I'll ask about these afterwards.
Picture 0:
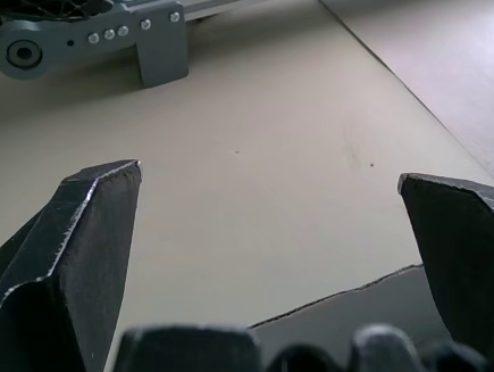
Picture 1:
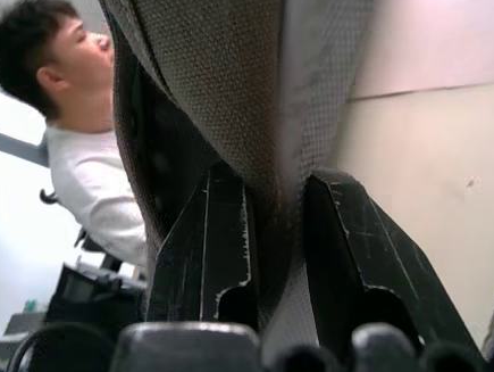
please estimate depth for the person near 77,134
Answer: About 0.890 meters
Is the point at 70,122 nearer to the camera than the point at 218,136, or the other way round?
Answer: The point at 218,136
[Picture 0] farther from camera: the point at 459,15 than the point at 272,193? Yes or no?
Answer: Yes
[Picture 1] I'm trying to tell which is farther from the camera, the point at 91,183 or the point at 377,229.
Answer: The point at 91,183
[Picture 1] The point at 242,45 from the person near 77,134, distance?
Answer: About 0.894 meters
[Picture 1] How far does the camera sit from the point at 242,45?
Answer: About 0.066 meters
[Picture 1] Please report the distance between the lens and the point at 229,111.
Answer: About 0.071 meters
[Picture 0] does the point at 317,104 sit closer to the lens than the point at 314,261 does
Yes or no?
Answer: No
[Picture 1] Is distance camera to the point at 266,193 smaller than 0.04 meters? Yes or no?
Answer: No
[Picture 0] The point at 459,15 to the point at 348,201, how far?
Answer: About 0.290 meters
